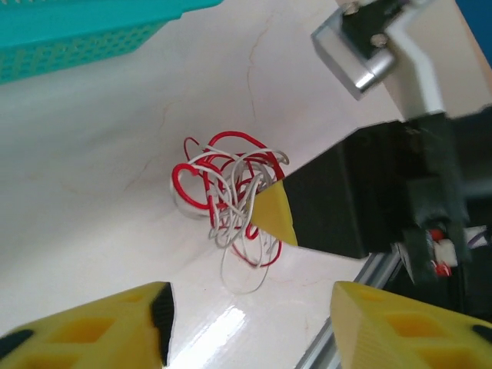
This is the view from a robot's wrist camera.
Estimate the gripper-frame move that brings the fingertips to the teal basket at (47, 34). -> Left by 9.2 centimetres; up by 7.4 centimetres; forward by 8.2 centimetres
